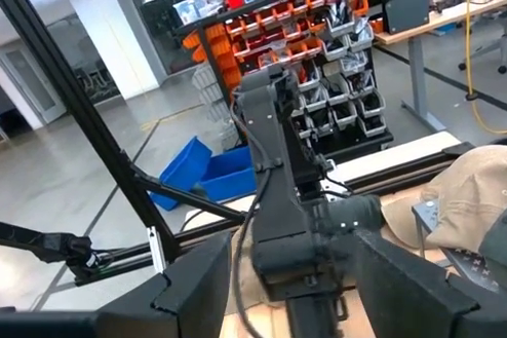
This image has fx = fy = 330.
Query: Say whether the arm needs to shift left or right to align with the tan hat located at (497, 175). Answer in a sentence.
Result: With respect to the fingers, the tan hat located at (497, 175) is located on the right.
Query: What's the along-axis gap between the gripper tips and the tan hat located at (497, 175)? Answer in a sentence.
Result: Along the tool axis, the tan hat located at (497, 175) sits beyond the tool tip by 29.0 cm.
